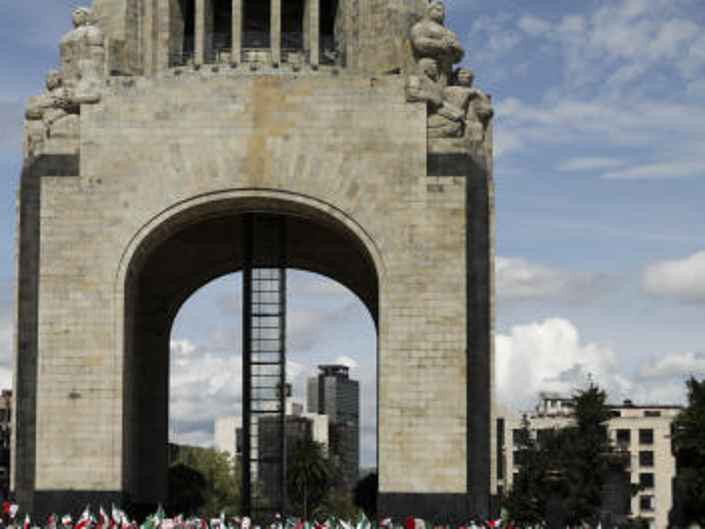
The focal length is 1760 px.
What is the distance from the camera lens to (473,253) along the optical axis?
2044 inches

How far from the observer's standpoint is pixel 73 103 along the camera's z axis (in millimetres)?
53299

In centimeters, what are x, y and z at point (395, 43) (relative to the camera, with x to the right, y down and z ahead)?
(131, -684, 5520)

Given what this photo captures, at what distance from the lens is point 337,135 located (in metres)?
52.1

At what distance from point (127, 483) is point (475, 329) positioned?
11.3 metres

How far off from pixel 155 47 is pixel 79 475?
13.8 meters

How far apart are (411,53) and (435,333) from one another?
9.10 metres

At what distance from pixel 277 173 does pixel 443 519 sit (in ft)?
36.9

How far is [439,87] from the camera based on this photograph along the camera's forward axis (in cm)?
5342

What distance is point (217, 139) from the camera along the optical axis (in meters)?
52.1

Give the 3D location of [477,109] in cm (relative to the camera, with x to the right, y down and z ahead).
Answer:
(376, -468, 5385)

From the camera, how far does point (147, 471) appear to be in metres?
58.1

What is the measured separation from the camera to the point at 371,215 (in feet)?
171

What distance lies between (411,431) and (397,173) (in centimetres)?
761

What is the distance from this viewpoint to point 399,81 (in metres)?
52.5

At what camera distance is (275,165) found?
171 ft

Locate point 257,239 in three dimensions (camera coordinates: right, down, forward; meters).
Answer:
(-3.11, -0.81, 57.41)

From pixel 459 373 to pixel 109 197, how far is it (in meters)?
11.6
